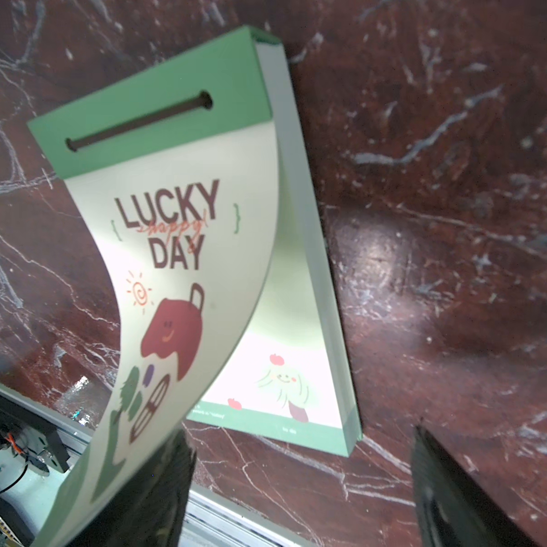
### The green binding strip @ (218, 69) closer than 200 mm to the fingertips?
yes

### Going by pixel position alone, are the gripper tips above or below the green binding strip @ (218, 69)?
below

